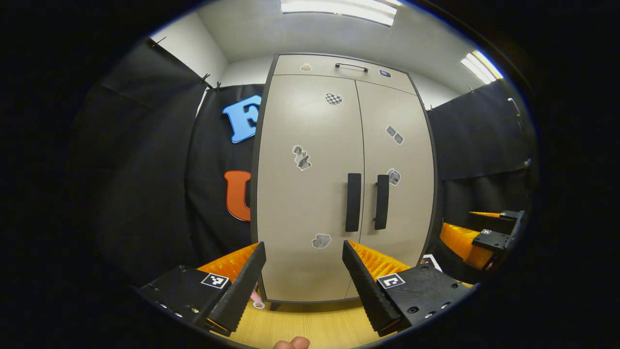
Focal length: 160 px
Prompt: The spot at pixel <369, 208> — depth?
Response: It's 322mm away.

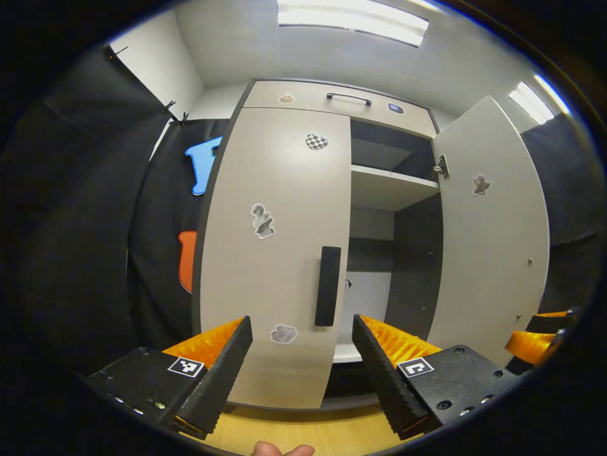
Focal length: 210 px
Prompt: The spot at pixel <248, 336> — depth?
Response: It's 134mm away.

